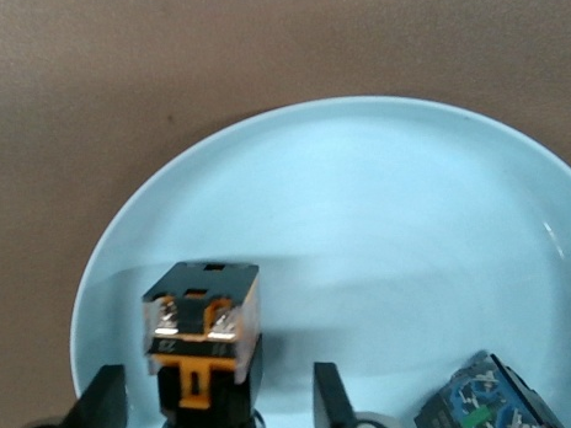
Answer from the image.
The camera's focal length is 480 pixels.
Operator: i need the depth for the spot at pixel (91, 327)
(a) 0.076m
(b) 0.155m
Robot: (b)
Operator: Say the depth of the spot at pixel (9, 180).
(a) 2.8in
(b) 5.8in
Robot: (b)
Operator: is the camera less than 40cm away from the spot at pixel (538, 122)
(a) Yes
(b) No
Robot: (a)
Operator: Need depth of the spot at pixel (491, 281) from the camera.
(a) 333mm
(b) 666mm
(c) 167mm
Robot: (c)
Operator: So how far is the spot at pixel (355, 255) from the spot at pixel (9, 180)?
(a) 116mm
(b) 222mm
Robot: (a)
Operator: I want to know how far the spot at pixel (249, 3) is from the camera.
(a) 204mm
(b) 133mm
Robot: (b)
